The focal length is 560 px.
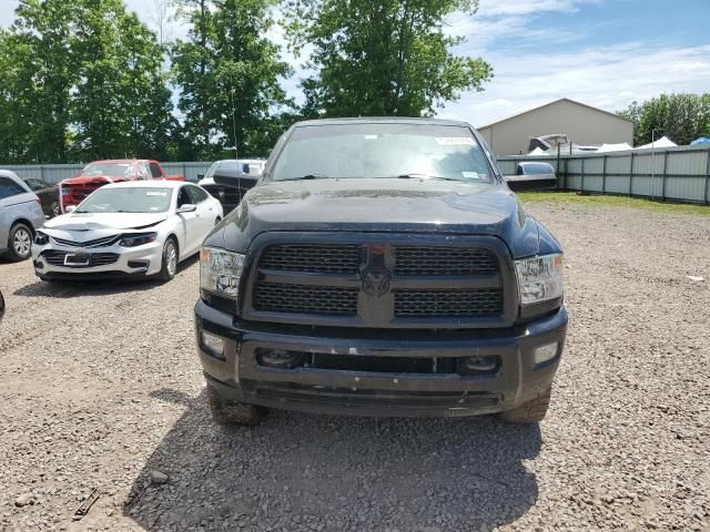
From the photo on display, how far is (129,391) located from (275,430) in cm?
129

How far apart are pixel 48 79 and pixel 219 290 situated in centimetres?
4246

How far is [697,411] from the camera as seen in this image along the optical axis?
367cm

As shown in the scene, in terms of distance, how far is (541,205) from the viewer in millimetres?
21203

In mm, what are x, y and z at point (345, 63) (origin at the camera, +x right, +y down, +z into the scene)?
(-616, -13220, 36281)

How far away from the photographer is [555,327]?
107 inches

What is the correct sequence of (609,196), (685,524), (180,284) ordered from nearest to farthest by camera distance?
(685,524)
(180,284)
(609,196)

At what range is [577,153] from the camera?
105ft

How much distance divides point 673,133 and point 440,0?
189ft

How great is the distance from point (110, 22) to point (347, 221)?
43442mm

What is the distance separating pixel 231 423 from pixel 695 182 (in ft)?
70.8

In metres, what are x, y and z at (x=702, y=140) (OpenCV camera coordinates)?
(17.80, -6.44, 28.44)

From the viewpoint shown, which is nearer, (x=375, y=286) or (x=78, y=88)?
(x=375, y=286)

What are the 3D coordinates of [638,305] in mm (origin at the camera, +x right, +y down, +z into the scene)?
(3270, 454, 6410)

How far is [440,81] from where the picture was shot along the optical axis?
123 ft

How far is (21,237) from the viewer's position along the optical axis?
10102mm

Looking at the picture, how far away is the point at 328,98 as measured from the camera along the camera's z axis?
3794cm

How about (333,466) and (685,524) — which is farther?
(333,466)

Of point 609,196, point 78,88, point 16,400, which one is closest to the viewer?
point 16,400

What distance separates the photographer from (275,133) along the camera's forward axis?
128 feet

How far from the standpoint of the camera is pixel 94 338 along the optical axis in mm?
5328

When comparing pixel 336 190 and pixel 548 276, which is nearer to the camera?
pixel 548 276

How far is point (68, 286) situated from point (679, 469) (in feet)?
24.8
